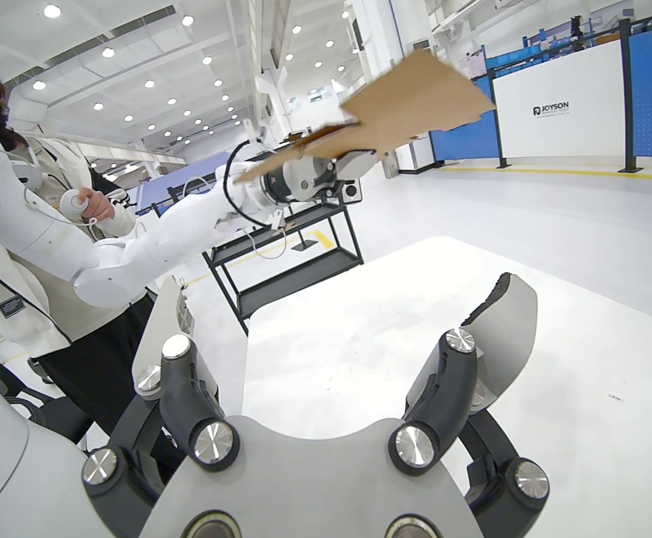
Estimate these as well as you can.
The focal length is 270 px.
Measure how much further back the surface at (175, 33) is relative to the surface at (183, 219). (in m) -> 3.11 metres
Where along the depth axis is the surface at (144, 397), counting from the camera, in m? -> 0.08 metres
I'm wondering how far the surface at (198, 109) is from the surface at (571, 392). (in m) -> 6.10 metres
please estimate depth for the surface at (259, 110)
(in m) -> 4.87 metres
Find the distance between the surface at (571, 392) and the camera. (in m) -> 0.30 metres
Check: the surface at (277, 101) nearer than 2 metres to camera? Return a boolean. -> false
